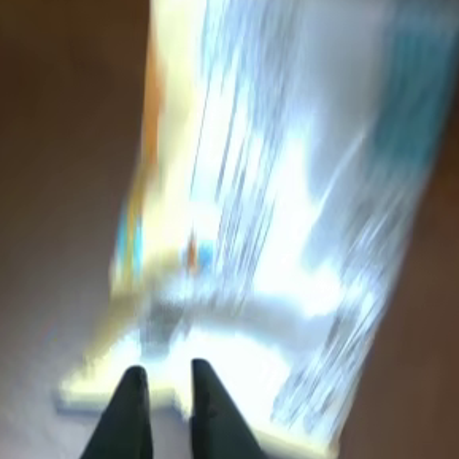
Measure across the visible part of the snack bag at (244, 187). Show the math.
Actual size ~ 12.8 cm
Edges: (140, 161), (408, 228)
Size in pixels = sqrt((408 - 140)**2 + (228 - 161)**2) = 276 px
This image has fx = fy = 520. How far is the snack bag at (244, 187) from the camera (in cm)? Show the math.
Distance = focal length * actual size / size in pixels = 520 * 12.8 / 276 = 24.1 cm
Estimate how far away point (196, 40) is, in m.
0.242
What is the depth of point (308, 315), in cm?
24.3
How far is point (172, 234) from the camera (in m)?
0.250
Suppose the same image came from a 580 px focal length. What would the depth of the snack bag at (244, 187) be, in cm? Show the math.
Distance = focal length * actual size / size in pixels = 580 * 12.8 / 276 = 26.9 cm
